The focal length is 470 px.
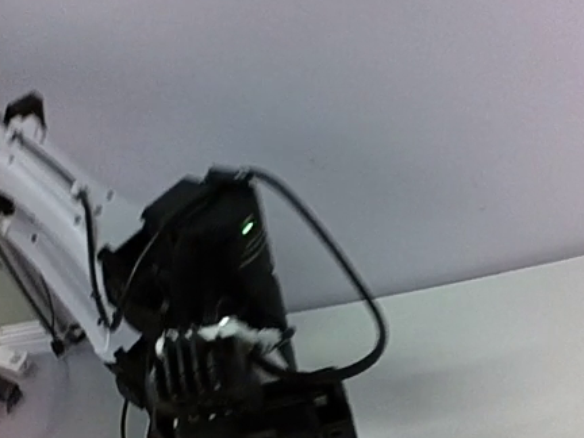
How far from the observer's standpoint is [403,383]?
0.536 m

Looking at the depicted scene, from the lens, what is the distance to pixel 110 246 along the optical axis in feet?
1.063

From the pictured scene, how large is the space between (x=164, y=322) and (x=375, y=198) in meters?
0.384

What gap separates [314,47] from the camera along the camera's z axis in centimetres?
51.1

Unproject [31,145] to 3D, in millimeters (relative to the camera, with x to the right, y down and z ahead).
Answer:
(-228, -66, 362)

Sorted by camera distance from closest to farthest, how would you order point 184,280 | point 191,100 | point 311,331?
point 184,280, point 191,100, point 311,331

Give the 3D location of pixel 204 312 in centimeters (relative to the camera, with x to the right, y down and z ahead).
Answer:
(-5.0, 5.2, 25.6)

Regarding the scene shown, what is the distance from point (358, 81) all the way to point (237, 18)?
0.161 m

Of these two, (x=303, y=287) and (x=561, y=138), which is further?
(x=303, y=287)

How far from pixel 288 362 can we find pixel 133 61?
0.422 meters

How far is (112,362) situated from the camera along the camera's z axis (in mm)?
460

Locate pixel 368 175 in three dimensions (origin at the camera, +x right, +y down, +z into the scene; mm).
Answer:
(98, -57, 595)

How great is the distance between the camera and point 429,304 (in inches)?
25.21

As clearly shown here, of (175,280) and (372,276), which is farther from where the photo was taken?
(372,276)

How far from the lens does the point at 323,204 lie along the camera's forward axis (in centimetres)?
61.8

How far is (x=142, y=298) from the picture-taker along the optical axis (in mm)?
306

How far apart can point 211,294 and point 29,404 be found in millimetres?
592

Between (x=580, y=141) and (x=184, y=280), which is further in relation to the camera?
(x=580, y=141)

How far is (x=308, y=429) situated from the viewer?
19.8 cm

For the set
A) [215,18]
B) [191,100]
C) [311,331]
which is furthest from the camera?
[311,331]

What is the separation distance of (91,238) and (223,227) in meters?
0.147

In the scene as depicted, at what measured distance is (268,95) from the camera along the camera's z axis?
54.2 centimetres

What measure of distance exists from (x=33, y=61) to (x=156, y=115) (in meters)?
0.183
